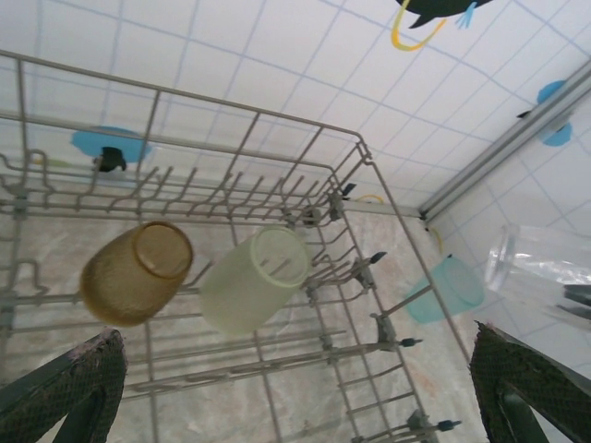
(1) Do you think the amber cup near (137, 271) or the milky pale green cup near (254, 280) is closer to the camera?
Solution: The amber cup
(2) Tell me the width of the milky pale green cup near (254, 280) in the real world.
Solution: 6.8cm
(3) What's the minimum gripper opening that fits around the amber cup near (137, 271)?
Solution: 6.4cm
